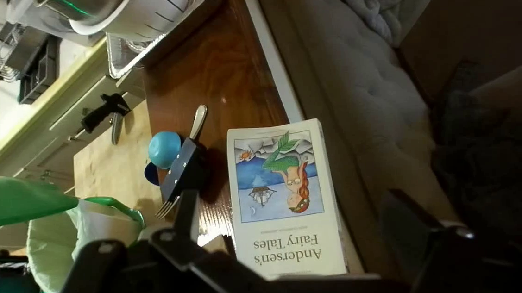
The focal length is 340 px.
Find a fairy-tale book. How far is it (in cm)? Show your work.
Position in the image: (283, 185)
Edges: (231, 208), (334, 195)
Apparent span = sqrt((334 - 231)**2 + (208 - 195)**2) = 104 px
Physical span ~ 13.3 cm
Depth = focal length * physical span / apparent span = 340 * 13.3 / 104 = 43.5 cm
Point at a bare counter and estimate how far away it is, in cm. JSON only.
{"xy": [216, 79], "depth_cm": 62.6}
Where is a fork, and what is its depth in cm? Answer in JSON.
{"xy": [197, 122], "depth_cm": 61.9}
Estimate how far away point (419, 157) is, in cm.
82.0
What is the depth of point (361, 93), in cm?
85.8
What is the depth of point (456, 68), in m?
0.95
